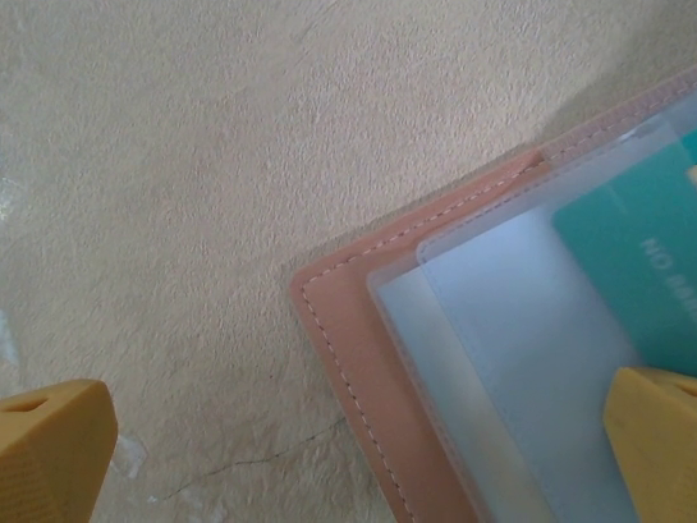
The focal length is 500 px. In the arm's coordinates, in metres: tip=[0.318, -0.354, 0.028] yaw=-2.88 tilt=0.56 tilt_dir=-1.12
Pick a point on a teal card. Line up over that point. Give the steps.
Teal card: pixel (669, 260)
Going straight down, the gripper lands at: (359, 382)
Offset right in the image ~ 0.055 m
Offset up in the image ~ 0.026 m
Image right, in the arm's axes = (cos(yaw), sin(yaw)) = (cos(-2.88), sin(-2.88)) = (-0.966, -0.259)
Image up, in the arm's axes = (-sin(yaw), cos(yaw)) = (0.259, -0.966)
Move = offset right * image right + offset up * image up = 0.055 * (-0.966, -0.259) + 0.026 * (0.259, -0.966) = (-0.046, -0.039) m
Goal = tip + move = (0.318, -0.354) + (-0.046, -0.039) = (0.272, -0.393) m
Distance to move = sqrt((-0.046)**2 + (-0.039)**2) = 0.060 m
Already lined up (within 0.02 m)? 0.060 >= 0.02, so no
